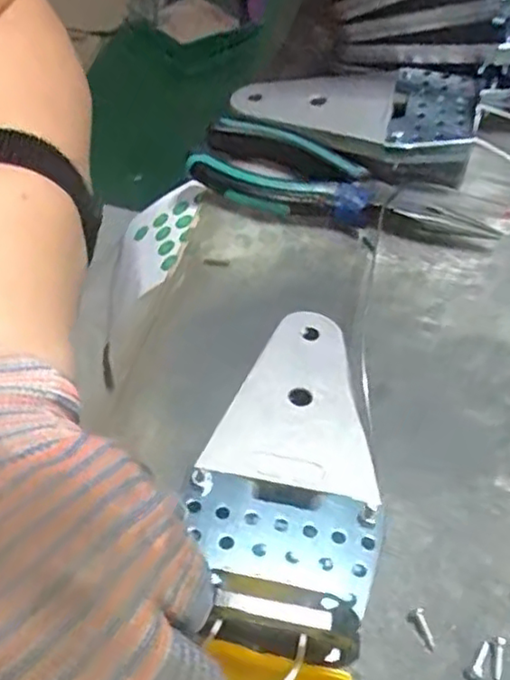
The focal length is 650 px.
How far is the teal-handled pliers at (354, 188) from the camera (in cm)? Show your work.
Edges: (196, 148), (492, 240)
Actual size across the line of sight ~ 16.2 cm
Apparent size = sqrt((492 - 196)**2 + (240 - 148)**2) = 310 px
Depth = focal length * actual size / apparent size = 650 * 16.2 / 310 = 34.0 cm
